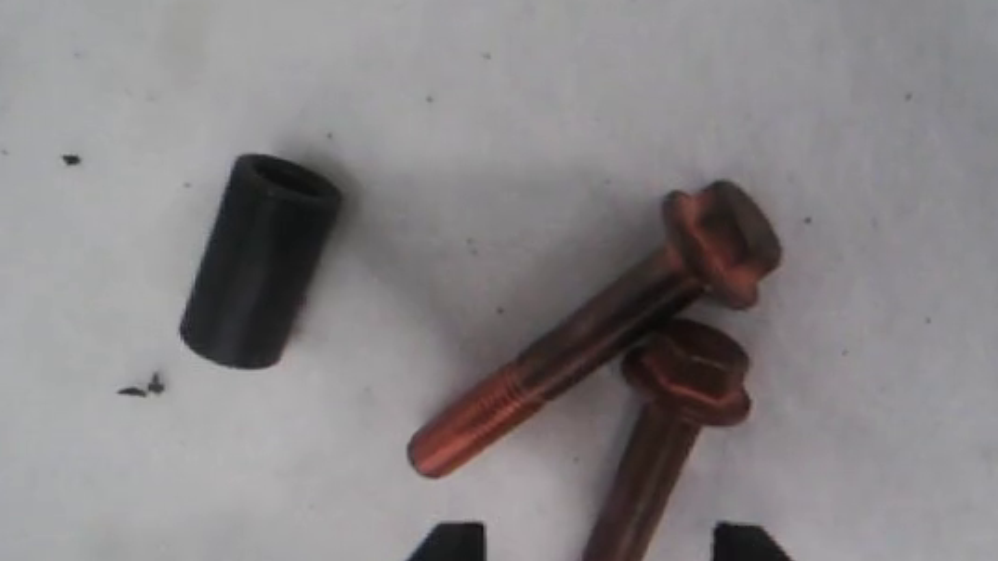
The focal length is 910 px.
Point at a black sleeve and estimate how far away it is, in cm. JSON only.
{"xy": [261, 259], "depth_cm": 15.0}
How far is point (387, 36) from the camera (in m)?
0.152
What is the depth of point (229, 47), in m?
0.160
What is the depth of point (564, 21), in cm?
14.3
